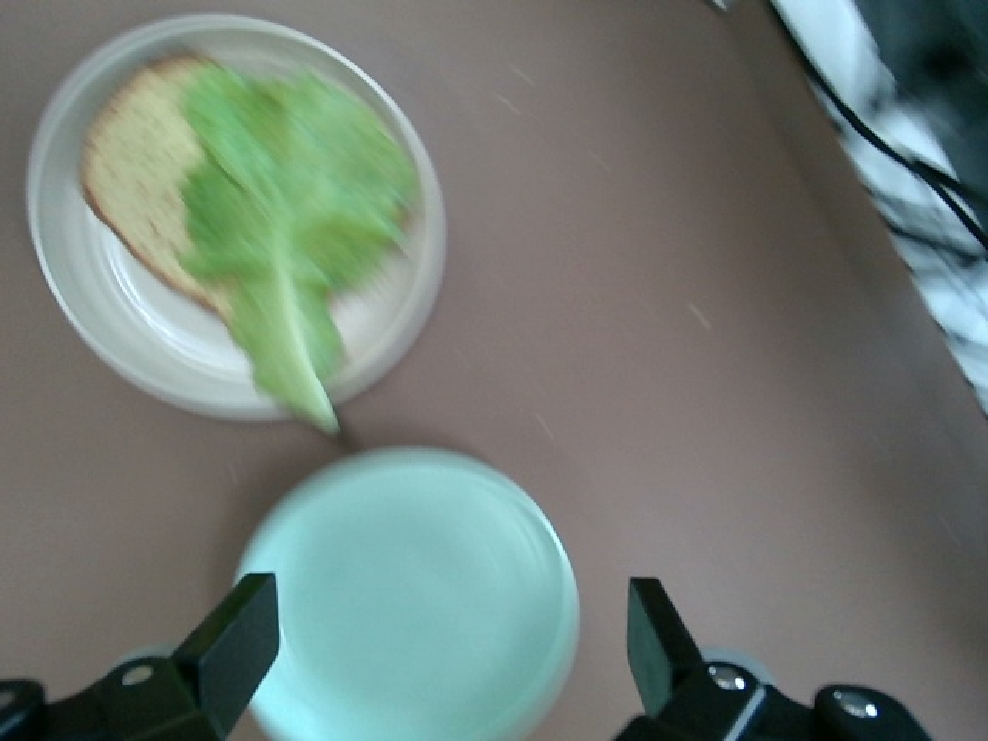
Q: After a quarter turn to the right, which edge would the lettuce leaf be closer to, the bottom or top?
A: Top.
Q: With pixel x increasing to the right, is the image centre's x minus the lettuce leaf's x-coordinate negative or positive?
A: Positive.
